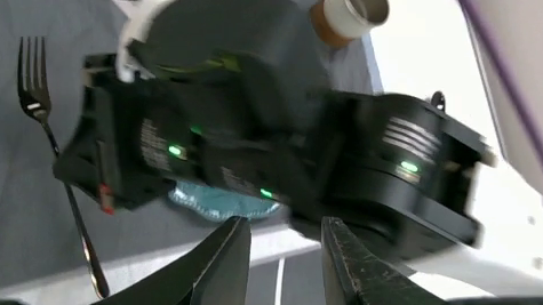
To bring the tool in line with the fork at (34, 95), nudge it left.
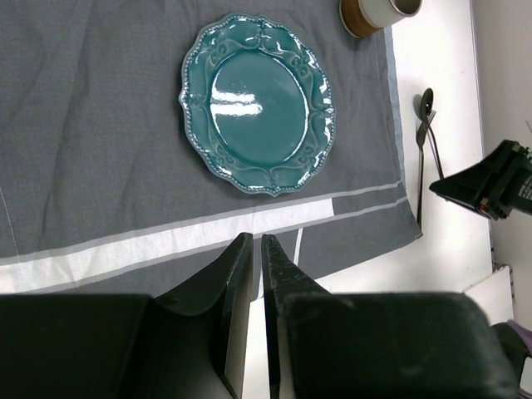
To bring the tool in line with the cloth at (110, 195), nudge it left.
